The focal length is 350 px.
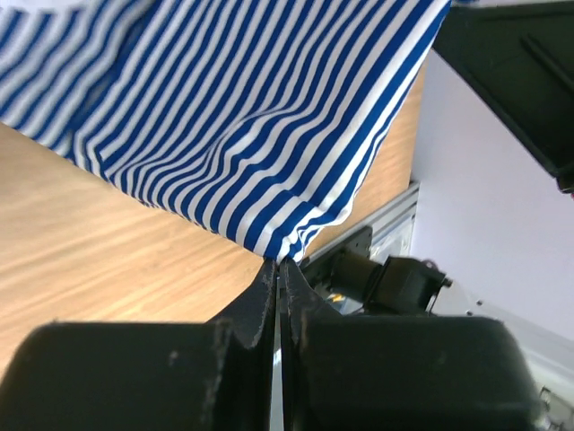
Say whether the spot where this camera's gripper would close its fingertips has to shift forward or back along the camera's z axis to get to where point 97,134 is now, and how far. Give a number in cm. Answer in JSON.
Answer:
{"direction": "forward", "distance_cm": 4.6}

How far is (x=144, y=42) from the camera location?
184 millimetres

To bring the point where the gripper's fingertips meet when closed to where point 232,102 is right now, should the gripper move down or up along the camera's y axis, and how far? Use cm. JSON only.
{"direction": "up", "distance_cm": 7.5}

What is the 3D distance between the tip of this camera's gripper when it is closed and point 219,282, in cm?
20.9

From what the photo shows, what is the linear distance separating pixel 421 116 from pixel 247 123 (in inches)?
22.39

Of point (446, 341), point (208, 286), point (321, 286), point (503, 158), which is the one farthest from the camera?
point (503, 158)

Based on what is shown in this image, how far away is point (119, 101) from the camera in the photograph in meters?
0.191

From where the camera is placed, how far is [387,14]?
0.138m

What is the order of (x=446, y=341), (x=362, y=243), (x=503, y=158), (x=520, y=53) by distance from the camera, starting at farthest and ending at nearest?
(x=503, y=158)
(x=362, y=243)
(x=520, y=53)
(x=446, y=341)

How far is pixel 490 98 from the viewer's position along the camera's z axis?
0.141m

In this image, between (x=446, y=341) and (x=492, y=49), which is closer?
(x=446, y=341)

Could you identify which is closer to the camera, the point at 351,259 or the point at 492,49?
the point at 492,49

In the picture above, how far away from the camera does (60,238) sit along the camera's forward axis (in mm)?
220

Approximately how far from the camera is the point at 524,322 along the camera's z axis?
639mm

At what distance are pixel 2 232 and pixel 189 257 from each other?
136 mm

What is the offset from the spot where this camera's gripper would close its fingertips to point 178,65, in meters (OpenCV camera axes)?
(-0.054, -0.097, 0.034)

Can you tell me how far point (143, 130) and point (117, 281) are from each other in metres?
0.123

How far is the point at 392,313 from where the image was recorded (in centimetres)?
41.7

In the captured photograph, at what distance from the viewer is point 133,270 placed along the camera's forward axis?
0.266 meters

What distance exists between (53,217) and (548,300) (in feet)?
2.405

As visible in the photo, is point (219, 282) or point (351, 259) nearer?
point (219, 282)

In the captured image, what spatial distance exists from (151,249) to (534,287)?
653 mm

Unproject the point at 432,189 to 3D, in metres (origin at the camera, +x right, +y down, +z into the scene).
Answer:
(0.288, -0.055, 0.699)

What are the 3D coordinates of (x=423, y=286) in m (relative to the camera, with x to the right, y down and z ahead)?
(0.160, 0.082, 0.413)

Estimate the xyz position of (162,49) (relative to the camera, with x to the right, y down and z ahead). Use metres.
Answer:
(-0.066, -0.088, 0.184)

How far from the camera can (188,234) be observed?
11.70 inches

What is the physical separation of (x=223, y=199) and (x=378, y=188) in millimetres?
446
